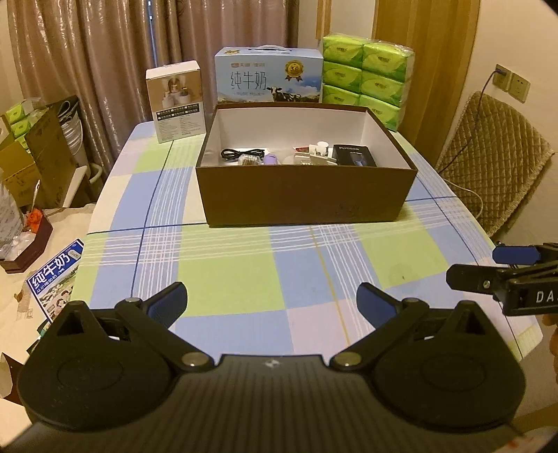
Find the depth of the point at [368, 305]. Reply in plain English.
It's about 11.7 cm away.
how far is the point at [81, 340] from the point at [178, 187] in real life
Reply in plain English.
They're about 47.3 cm apart.
Is the point at [102, 354] at a shallower depth than the point at [123, 314]? True or false?
True.
How far does the point at [91, 275] lie from the point of view of this shot? Reply in plain English.
It's about 34.7 cm away.
Tell me the distance from the viewpoint to the point at [178, 187]. Reply in plain English.
Maybe 49.7 cm.
For this image, determine the depth of the point at [411, 207]. Reply in plain English.
Looks like 47.4 cm.
Tell me how far into the scene the point at [81, 340] sits, measured from the camera. Reply in plain English.
I'd estimate 5.5 cm.
